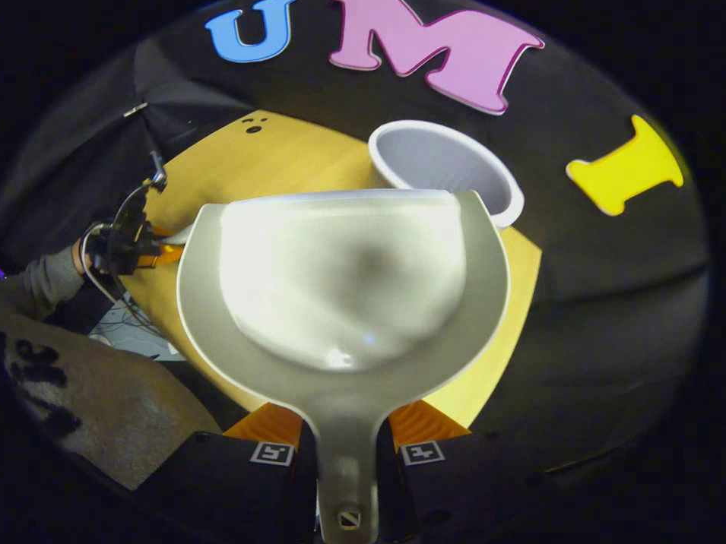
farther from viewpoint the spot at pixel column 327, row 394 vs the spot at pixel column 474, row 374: the spot at pixel column 474, row 374
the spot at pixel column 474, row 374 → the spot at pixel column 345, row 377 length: 15.2 inches
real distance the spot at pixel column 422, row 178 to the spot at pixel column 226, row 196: 17.3 inches
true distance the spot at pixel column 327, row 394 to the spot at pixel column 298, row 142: 28.5 inches
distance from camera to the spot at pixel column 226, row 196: 19.1 inches
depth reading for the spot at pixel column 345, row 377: 5.2 inches
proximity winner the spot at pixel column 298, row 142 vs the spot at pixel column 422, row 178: the spot at pixel column 422, row 178
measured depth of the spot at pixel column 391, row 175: 10.5 inches
